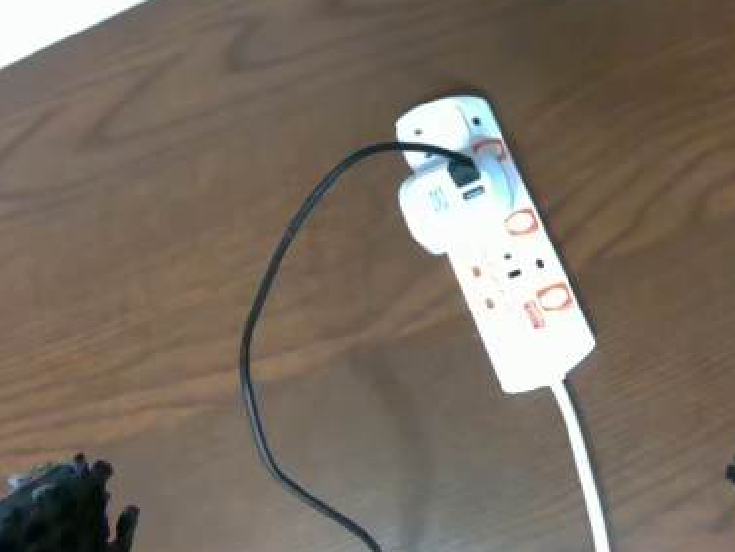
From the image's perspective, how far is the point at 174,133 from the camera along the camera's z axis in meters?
0.522

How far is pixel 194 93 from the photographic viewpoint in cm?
52.6

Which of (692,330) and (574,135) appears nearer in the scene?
(692,330)

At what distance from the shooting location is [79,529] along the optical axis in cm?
9.0

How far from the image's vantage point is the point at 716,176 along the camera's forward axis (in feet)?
1.354

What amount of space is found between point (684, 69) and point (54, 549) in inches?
18.50

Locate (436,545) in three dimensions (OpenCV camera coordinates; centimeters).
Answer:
(4.5, 17.3, 41.3)

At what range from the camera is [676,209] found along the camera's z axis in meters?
0.415

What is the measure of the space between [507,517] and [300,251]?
0.761ft

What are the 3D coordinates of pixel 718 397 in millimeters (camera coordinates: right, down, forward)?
(219, 76, 388)

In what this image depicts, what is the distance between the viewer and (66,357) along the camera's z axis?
0.508m

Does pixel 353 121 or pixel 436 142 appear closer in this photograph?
pixel 436 142

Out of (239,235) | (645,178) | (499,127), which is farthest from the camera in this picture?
(239,235)

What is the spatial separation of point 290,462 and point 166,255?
0.609ft

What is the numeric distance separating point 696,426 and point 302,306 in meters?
0.273

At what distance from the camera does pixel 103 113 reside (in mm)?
544

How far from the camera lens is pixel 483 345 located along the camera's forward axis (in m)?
0.429

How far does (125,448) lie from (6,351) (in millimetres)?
133

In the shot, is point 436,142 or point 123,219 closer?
point 436,142

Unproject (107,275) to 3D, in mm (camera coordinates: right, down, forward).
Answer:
(-203, -1, 513)

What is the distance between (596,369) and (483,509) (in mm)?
116

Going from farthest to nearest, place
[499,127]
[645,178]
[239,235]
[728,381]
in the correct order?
[239,235], [499,127], [645,178], [728,381]

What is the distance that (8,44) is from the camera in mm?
563
